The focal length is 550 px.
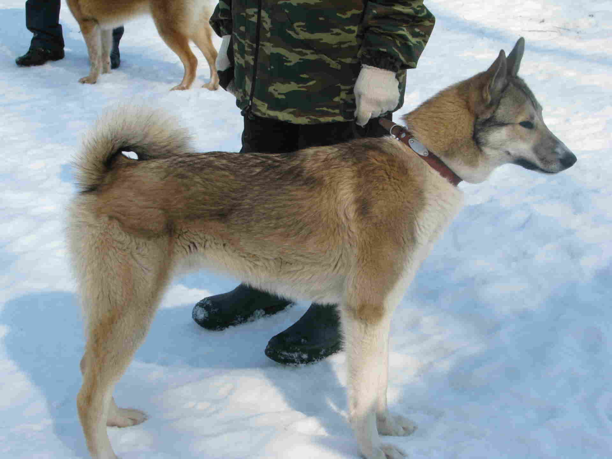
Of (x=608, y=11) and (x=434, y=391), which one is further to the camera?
(x=608, y=11)

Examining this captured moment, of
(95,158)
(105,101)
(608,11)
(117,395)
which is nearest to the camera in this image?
(95,158)

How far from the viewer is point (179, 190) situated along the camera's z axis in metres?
1.95

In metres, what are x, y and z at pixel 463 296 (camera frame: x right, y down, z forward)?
(0.87, 0.37, 3.02)

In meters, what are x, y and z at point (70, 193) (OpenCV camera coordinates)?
(-1.81, -0.27, 4.21)

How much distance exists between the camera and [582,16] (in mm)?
7352

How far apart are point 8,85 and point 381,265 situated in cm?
613

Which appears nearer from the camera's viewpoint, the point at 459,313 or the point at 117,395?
the point at 117,395

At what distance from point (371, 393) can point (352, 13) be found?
1479 millimetres

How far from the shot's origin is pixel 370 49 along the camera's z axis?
2066 millimetres

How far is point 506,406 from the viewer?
224 cm

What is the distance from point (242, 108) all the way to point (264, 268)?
34.1 inches

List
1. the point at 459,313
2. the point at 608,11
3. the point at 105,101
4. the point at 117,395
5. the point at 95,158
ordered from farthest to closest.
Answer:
the point at 608,11, the point at 105,101, the point at 459,313, the point at 117,395, the point at 95,158

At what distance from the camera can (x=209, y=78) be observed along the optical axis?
6.71m

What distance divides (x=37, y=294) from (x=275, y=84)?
72.3 inches

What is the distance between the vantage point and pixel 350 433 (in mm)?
2197

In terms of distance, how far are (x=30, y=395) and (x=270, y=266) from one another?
1232 millimetres

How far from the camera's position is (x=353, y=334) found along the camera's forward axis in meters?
2.02

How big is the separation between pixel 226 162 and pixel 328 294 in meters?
0.65

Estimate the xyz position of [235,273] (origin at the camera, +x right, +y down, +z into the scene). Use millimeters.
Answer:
(-274, 168, 2125)

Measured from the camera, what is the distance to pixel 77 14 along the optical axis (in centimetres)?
654

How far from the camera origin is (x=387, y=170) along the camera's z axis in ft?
6.63
